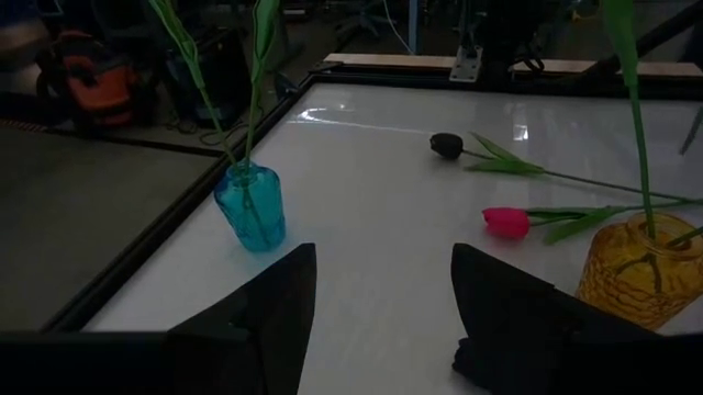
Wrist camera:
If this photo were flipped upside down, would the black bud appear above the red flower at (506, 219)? no
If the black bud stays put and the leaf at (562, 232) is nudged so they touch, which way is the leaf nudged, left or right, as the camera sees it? left
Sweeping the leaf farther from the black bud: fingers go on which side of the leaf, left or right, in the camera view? left
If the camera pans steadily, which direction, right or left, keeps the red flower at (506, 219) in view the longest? right
